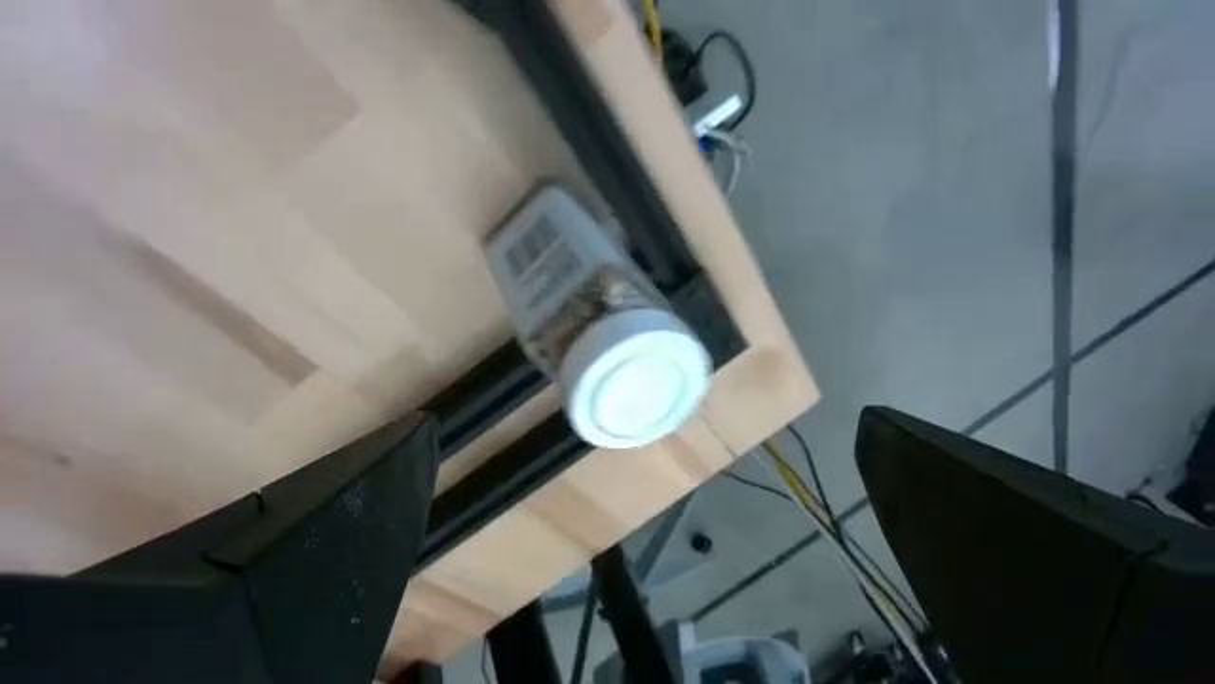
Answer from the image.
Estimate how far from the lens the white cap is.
18.6 cm
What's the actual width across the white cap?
4.4 cm
